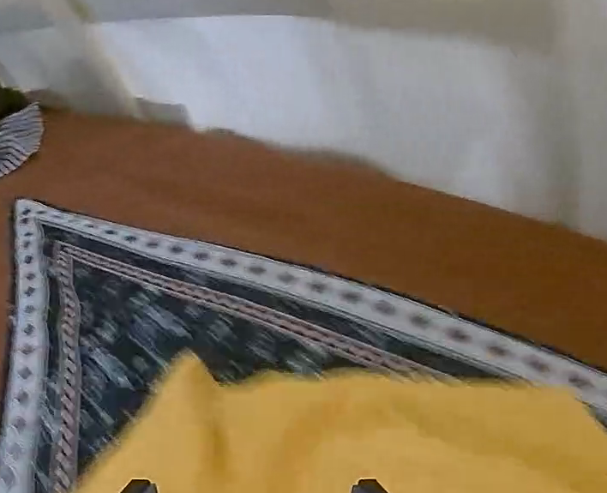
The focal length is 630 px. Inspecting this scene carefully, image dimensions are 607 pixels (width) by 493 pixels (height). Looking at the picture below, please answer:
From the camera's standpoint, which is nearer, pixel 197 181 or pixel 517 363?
pixel 517 363

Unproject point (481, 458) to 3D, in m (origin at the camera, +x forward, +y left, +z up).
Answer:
(0.253, -0.077, -0.087)

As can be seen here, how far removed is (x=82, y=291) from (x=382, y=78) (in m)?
0.245

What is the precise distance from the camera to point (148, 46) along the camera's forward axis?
0.516 metres

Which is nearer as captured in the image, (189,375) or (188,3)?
(189,375)

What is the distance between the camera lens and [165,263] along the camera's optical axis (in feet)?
1.399

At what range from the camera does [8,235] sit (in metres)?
0.518

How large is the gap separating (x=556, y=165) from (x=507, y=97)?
0.157 ft

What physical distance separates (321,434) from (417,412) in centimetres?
4.5

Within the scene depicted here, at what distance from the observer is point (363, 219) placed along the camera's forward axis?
1.392 ft

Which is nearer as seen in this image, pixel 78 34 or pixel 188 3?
pixel 188 3

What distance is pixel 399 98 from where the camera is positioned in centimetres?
39.2

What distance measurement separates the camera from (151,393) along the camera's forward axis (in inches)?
13.34

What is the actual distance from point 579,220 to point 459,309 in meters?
0.095

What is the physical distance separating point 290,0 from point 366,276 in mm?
182

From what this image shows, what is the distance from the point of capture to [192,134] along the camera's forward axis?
569 millimetres

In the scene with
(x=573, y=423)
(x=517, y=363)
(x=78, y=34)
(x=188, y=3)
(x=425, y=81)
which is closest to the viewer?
(x=573, y=423)

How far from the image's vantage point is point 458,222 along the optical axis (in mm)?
404

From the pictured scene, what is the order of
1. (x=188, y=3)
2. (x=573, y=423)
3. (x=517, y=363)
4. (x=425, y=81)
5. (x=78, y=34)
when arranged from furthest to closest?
(x=78, y=34) → (x=188, y=3) → (x=425, y=81) → (x=517, y=363) → (x=573, y=423)

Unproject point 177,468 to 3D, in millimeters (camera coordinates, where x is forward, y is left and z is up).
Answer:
(272, 56, -99)

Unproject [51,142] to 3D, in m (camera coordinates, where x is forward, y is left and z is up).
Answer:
(0.643, 0.266, 0.117)

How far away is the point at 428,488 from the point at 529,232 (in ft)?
0.642

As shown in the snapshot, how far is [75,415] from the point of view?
340mm
